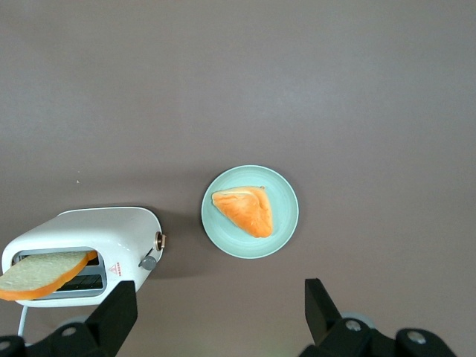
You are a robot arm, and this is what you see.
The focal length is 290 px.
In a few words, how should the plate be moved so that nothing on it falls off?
Keep it level and move slowly.
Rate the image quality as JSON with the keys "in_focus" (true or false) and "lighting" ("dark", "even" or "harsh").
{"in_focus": true, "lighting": "even"}
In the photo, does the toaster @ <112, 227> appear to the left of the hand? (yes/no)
Yes.
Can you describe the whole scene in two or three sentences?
A white toaster with a slice of bread sticking out of its slot sits at the left of a plain grey-brown surface. Near the middle is a pale green plate holding a piece of bread or pastry. Two black gripper fingers reach in from the bottom edge.
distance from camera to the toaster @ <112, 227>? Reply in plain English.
Roughly 48.8cm.
